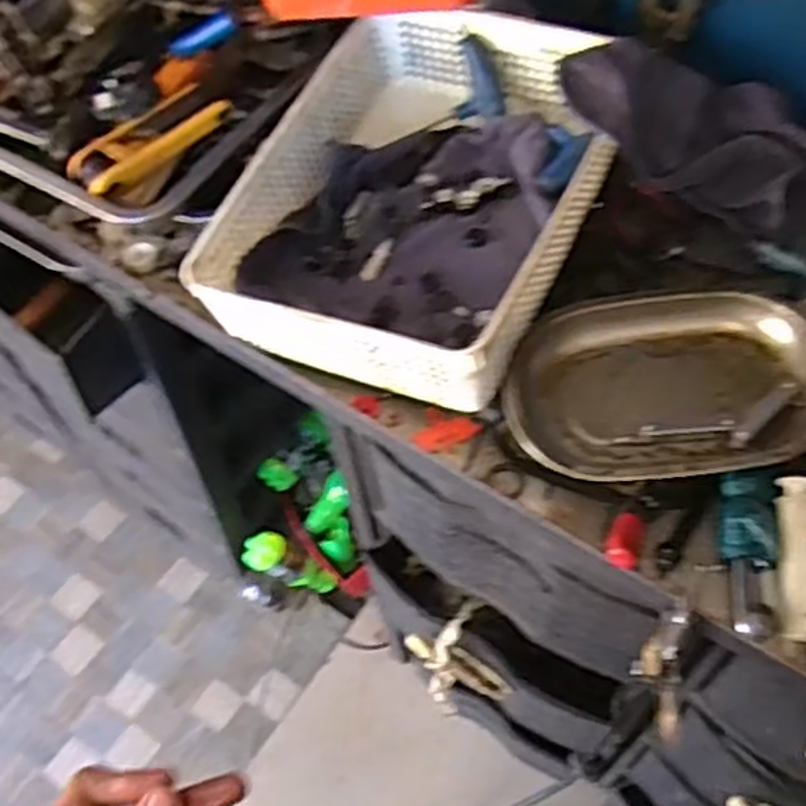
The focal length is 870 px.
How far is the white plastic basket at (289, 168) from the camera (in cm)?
69.9
